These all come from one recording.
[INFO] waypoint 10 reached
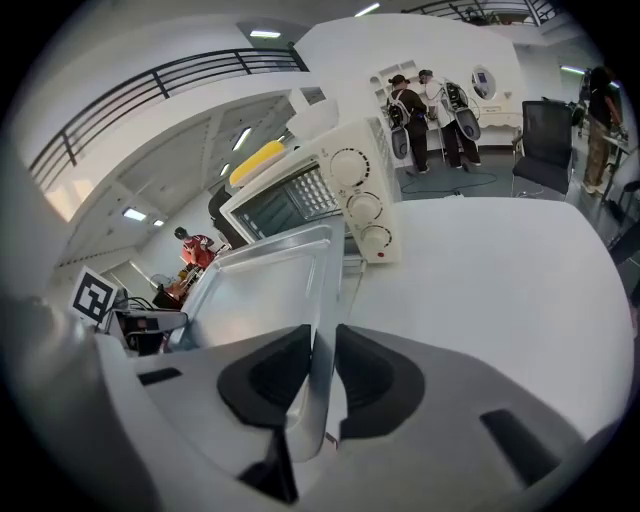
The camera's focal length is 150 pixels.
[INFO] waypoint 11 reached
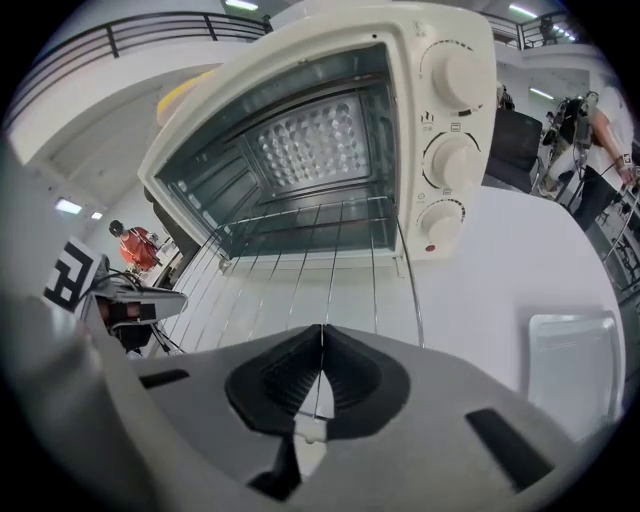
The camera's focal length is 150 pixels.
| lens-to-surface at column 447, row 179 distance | 94 millimeters. |
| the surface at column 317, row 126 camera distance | 270 millimeters. |
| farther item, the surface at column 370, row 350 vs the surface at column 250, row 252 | The surface at column 250, row 252. |
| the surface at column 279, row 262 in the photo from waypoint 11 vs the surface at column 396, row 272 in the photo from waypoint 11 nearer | The surface at column 396, row 272 in the photo from waypoint 11. |
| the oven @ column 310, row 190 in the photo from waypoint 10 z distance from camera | 524 millimeters. |
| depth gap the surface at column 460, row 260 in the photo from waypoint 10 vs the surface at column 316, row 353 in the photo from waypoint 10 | 131 millimeters. |
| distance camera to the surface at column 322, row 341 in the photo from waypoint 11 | 98 millimeters. |
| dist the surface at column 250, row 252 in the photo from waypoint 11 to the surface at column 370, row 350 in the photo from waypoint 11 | 290 millimeters. |
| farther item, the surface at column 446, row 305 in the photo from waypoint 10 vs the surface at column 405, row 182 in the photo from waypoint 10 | The surface at column 405, row 182 in the photo from waypoint 10. |
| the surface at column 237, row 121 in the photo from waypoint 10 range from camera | 2431 millimeters. |
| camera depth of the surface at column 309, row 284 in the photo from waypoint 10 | 155 millimeters. |
